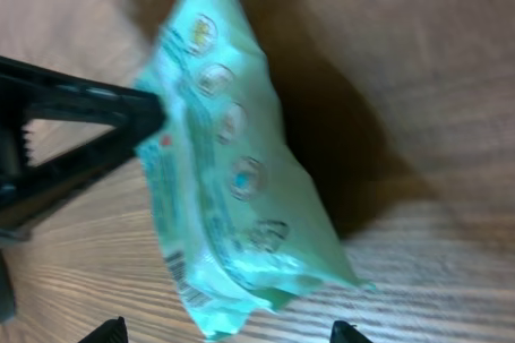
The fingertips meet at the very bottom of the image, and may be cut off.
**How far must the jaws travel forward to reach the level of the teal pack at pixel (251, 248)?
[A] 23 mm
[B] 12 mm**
A

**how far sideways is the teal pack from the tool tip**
7 mm right

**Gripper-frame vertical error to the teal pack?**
13 mm up

